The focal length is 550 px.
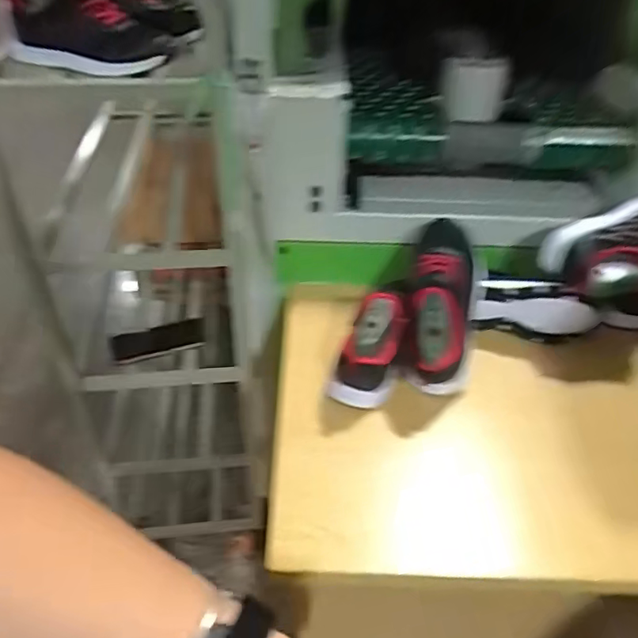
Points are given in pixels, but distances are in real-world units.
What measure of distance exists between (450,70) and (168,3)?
416mm

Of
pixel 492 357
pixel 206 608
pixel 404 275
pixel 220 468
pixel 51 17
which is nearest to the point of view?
pixel 206 608

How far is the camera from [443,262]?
0.70 metres

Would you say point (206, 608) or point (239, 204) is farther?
point (239, 204)

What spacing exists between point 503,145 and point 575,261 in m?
0.20

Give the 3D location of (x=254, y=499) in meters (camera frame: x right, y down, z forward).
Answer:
(-0.133, 0.372, 1.136)

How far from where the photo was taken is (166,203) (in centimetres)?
124.5

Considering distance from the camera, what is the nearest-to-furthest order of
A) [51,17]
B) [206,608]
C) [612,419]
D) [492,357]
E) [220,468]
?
[206,608] → [51,17] → [612,419] → [492,357] → [220,468]

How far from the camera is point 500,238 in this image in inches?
32.82

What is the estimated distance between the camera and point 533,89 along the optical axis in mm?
951

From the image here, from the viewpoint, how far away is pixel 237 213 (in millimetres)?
786

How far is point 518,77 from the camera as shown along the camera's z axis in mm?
920

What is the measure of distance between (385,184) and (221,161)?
277 millimetres

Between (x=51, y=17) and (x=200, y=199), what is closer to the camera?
(x=51, y=17)

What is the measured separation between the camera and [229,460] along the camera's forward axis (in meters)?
1.10

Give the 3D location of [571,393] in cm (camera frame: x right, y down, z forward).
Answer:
(32.7, 9.6, 71.7)

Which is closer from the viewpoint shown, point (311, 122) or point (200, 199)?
point (311, 122)

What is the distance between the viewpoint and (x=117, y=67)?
63.6 cm

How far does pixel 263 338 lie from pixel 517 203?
0.47 m

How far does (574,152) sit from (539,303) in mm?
233

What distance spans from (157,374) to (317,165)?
44.7 cm

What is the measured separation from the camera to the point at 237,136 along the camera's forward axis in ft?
2.36

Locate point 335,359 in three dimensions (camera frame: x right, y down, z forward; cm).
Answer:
(2.1, 5.2, 70.5)
